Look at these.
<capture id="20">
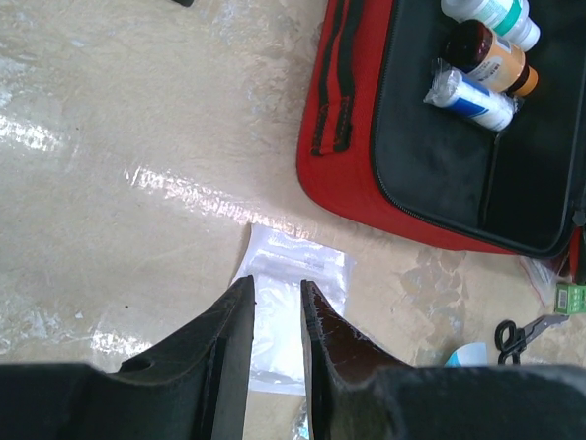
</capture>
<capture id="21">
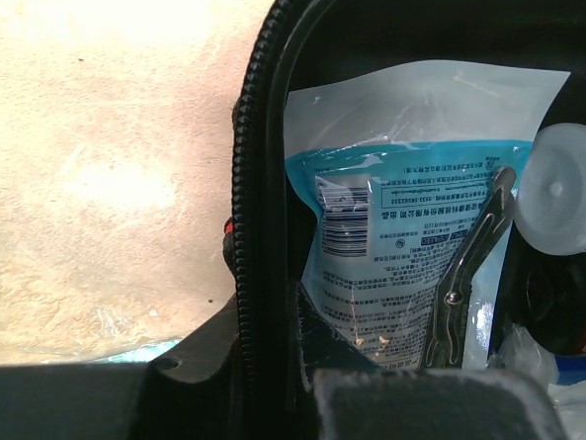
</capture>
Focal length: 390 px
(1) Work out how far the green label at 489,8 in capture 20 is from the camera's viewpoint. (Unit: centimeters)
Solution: 32 centimeters.
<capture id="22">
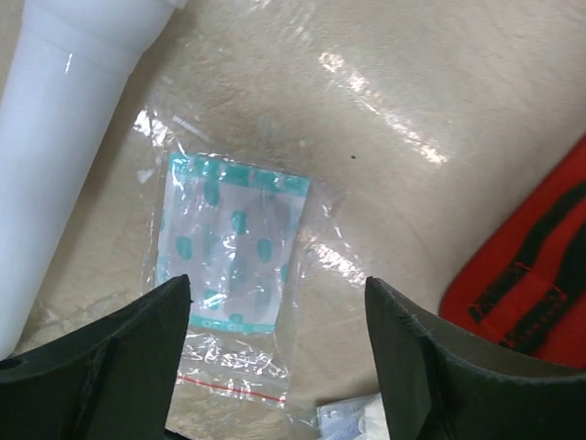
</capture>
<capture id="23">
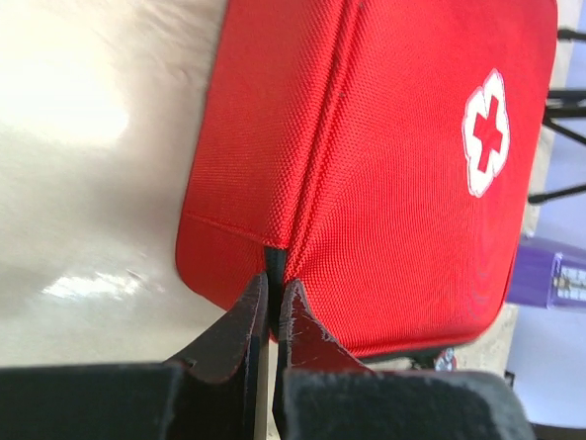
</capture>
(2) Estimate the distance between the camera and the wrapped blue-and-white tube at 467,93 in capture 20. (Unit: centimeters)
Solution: 32 centimeters.
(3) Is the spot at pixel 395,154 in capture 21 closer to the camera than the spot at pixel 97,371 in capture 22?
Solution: No.
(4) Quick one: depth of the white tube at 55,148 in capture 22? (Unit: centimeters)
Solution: 14 centimeters.
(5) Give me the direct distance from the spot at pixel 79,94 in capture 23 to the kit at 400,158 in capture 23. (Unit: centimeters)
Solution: 14 centimeters.
